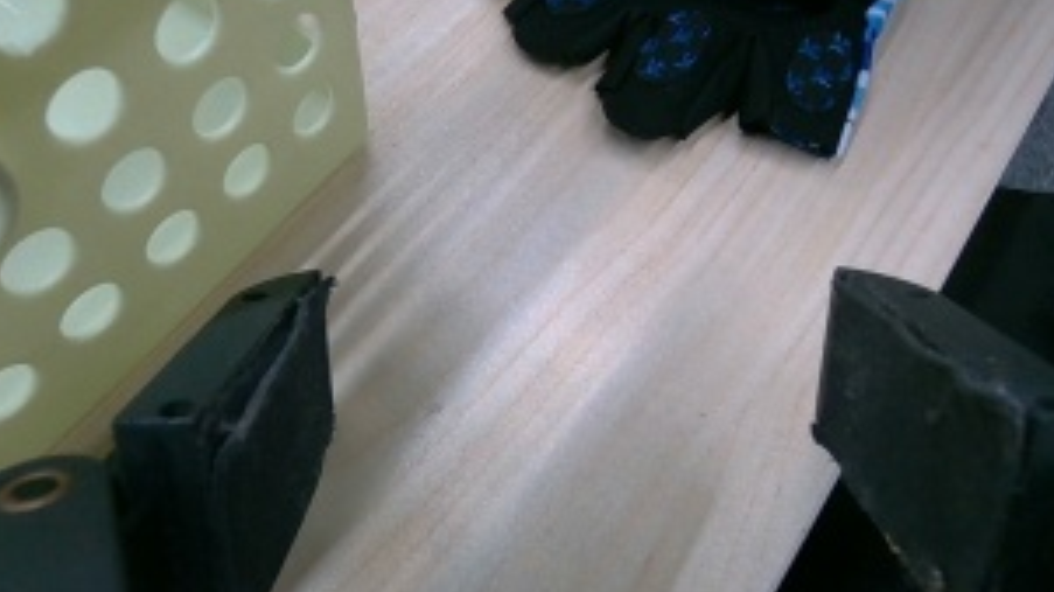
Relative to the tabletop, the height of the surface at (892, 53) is zero inches.
